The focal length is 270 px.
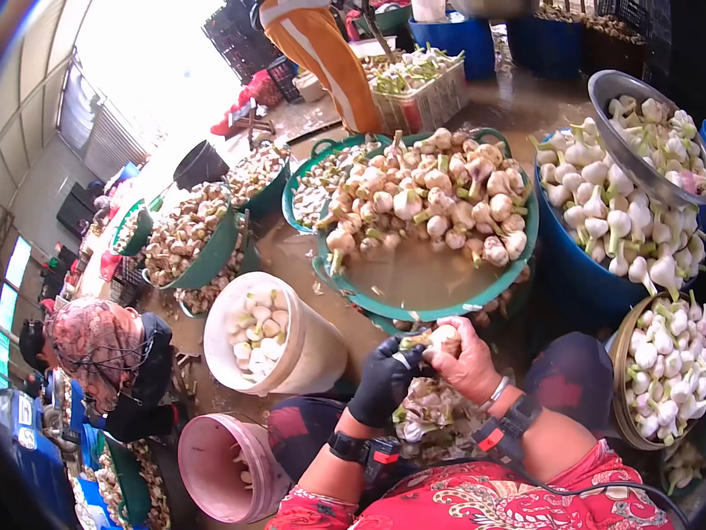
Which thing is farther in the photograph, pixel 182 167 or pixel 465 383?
pixel 182 167

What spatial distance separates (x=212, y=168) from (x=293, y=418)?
1501 mm

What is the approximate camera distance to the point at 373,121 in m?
1.075

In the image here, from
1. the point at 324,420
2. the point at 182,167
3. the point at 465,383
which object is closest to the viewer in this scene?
the point at 465,383

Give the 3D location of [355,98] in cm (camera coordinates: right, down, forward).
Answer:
(-0.2, -65.4, 92.2)

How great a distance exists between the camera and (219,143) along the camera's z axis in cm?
294.5

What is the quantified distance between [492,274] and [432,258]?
131 mm

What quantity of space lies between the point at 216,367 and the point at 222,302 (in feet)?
0.628

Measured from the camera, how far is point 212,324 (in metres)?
0.693

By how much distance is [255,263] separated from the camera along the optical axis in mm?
1165

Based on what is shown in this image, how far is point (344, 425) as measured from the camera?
315 mm

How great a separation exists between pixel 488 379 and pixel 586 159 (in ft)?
1.737

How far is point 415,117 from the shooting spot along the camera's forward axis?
1139 millimetres

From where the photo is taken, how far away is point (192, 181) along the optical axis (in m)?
1.424

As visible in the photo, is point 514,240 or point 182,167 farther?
point 182,167

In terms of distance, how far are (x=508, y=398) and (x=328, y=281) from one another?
1.350ft

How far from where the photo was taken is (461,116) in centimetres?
119.7

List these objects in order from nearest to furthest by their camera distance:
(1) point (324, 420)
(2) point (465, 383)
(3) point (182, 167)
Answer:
1. (2) point (465, 383)
2. (1) point (324, 420)
3. (3) point (182, 167)

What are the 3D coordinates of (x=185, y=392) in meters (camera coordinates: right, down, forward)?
(-0.838, 0.632, 1.043)

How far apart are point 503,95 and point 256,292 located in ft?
5.489

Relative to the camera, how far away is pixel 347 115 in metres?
1.045

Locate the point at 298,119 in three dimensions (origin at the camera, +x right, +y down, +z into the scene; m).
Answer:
(-0.440, -1.114, 1.843)
